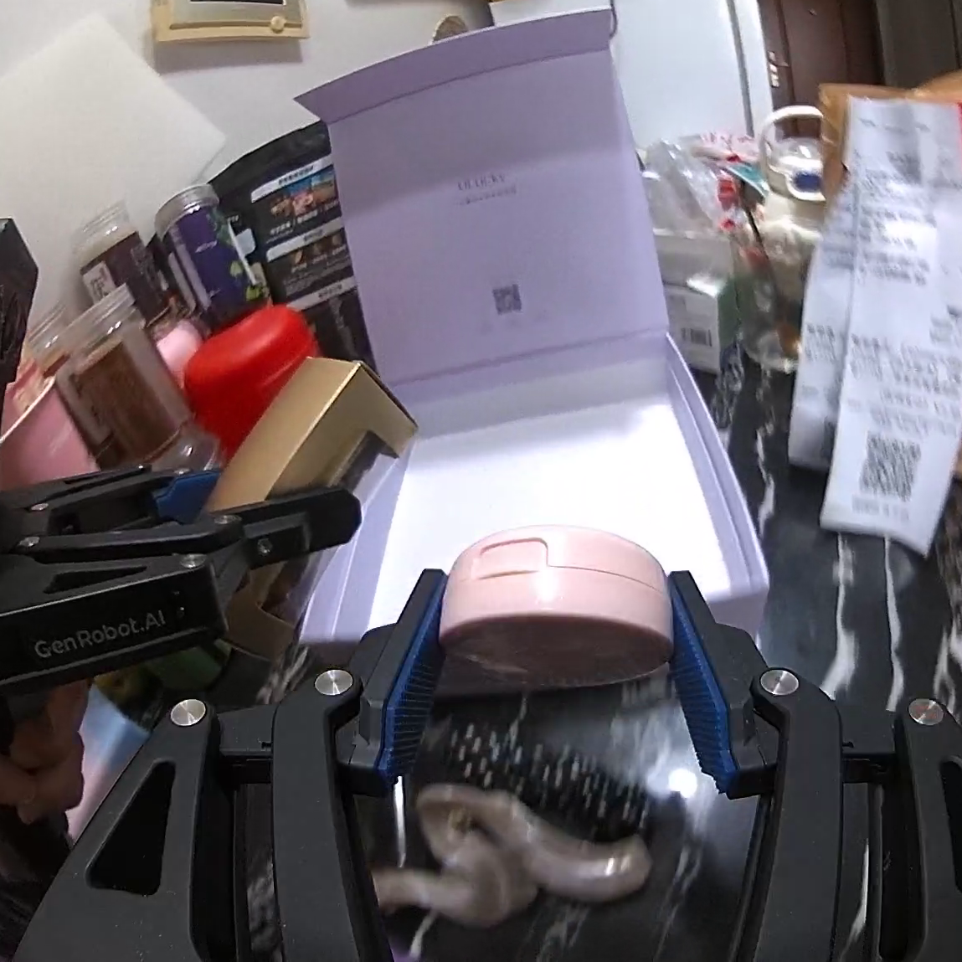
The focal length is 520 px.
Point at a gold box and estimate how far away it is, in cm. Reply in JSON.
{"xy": [308, 426], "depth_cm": 14.7}
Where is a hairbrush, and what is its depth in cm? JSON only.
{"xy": [534, 820], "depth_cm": 16.5}
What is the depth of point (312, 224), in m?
0.345
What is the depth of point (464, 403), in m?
0.392
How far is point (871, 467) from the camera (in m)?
0.252
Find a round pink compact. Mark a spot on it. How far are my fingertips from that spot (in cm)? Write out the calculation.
Where the fingertips would meet: at (562, 587), depth ≈ 12.9 cm
Round pink compact: at (551, 594), depth ≈ 8.9 cm
Forward = object depth - fingertip depth = 8.9 - 12.9 = -4.0 cm
Right of the fingertips ≈ -0.2 cm
Down from the fingertips ≈ -1.0 cm
Straight-line distance = √(forward² + right² + down²) = √((-4.0)² + (-0.2)² + (-1.0)²) = 4.1 cm
